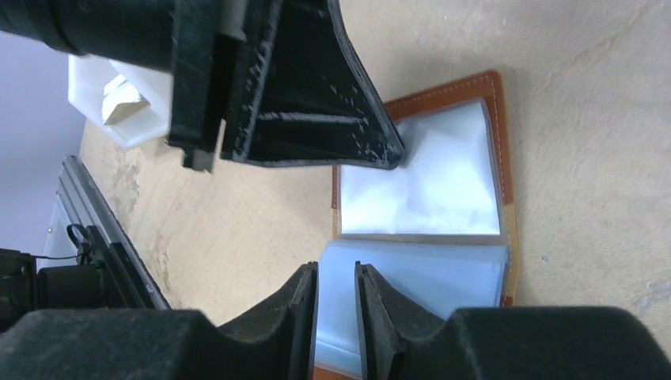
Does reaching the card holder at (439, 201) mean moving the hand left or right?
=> right
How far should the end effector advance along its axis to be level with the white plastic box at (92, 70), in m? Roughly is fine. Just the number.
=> 0.23
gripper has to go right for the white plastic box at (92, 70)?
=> No.
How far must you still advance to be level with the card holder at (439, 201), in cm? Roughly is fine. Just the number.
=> 3
